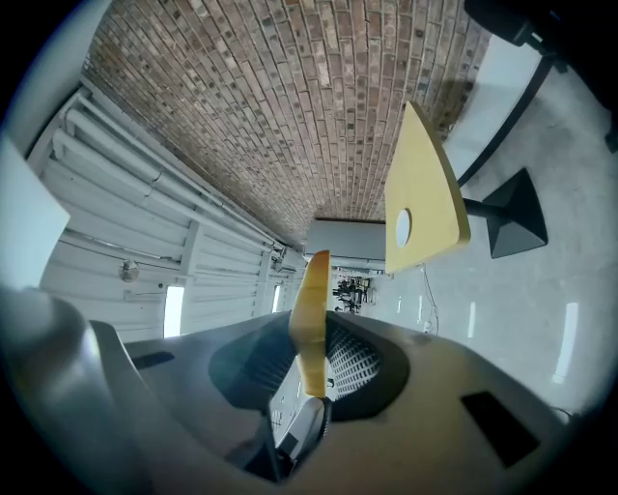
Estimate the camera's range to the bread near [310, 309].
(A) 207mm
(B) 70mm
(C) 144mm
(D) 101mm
(D) 101mm
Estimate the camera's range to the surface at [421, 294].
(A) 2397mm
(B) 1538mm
(B) 1538mm
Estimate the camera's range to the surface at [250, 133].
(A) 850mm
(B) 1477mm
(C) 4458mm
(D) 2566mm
(A) 850mm
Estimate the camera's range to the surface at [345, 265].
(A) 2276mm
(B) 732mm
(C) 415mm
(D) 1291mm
(A) 2276mm
